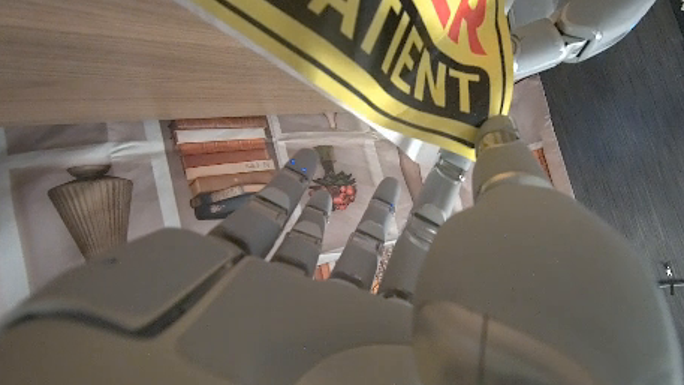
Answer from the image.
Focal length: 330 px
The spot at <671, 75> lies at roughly 1.43 m from the camera.
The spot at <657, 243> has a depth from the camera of 1.51 m.
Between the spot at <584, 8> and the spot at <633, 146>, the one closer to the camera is the spot at <584, 8>.
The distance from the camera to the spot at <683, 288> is 1.46 m.
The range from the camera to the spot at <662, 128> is 1.46 m.
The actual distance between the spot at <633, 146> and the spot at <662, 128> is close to 0.13 m.
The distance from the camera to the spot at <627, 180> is 1.57 m.
